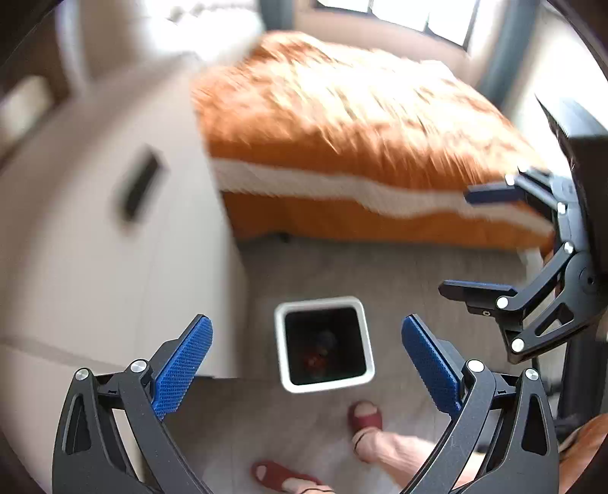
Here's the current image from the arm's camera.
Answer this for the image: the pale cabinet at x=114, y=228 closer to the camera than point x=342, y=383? Yep
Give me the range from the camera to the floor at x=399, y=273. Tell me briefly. The floor at x=399, y=273 appears at a camera distance of 36.0 inches.
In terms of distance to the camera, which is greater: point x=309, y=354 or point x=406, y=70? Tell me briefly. Between point x=309, y=354 and point x=406, y=70, the greater distance from the camera belongs to point x=406, y=70.
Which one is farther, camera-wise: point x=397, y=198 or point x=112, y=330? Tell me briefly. Depth comparison of point x=397, y=198 and point x=112, y=330: the farther is point x=397, y=198.
